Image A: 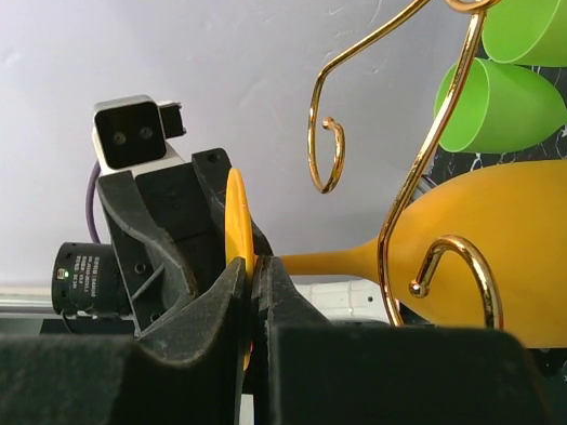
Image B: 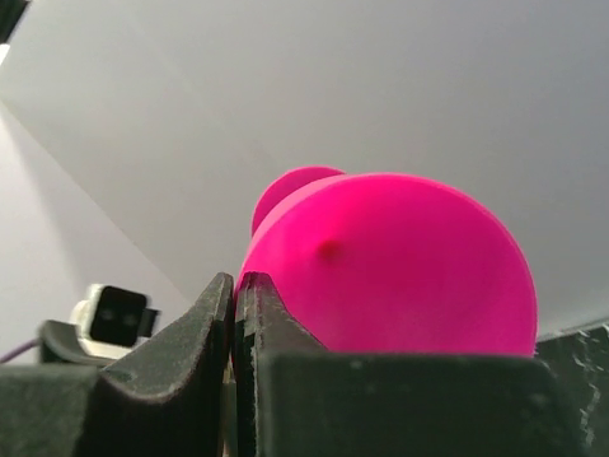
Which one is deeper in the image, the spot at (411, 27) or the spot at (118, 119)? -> the spot at (118, 119)
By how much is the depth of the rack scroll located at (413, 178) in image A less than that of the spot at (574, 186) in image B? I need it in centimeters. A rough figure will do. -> 57 cm
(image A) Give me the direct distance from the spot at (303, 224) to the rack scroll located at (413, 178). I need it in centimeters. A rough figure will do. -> about 66 cm
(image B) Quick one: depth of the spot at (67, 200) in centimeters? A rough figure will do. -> about 102 cm
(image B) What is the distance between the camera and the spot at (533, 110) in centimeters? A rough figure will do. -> about 68 cm
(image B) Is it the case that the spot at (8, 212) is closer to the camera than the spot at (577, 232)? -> no
